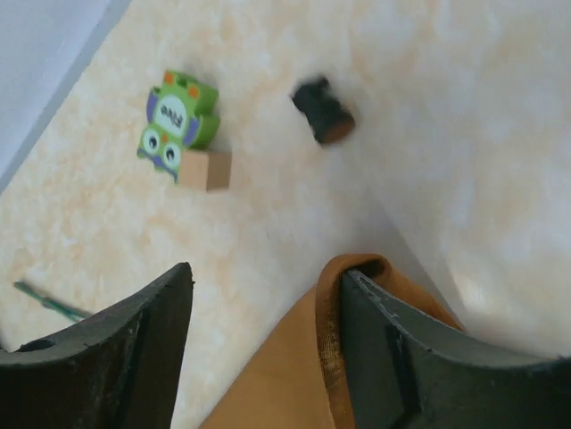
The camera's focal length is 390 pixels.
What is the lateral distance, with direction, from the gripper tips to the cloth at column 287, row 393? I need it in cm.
Right 1.3 centimetres.
